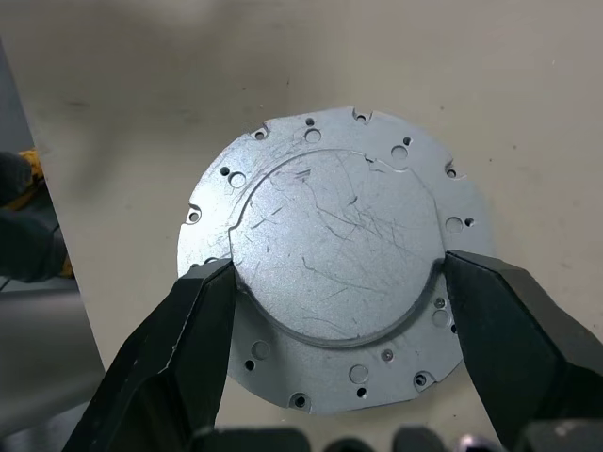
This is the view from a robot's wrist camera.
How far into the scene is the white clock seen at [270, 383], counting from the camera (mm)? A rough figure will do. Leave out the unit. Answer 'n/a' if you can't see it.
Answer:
n/a
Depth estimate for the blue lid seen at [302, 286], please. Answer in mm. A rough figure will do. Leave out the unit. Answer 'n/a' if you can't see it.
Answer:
n/a
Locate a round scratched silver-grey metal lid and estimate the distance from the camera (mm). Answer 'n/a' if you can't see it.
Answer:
[331, 254], 100 millimeters
